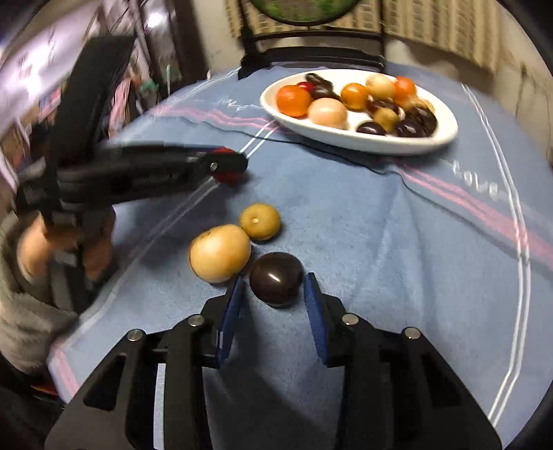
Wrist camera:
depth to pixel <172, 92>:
132.3 cm
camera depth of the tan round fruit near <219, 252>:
11.4 cm
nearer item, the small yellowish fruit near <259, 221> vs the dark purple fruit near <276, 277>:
the dark purple fruit
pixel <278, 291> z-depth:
10.6 cm
